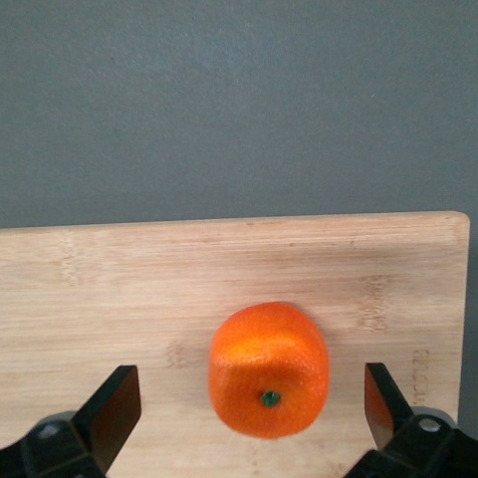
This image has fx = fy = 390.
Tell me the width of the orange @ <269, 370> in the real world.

2.4 in

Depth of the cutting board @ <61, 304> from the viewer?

9.4 in

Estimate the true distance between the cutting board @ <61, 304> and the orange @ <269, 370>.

5.6 in

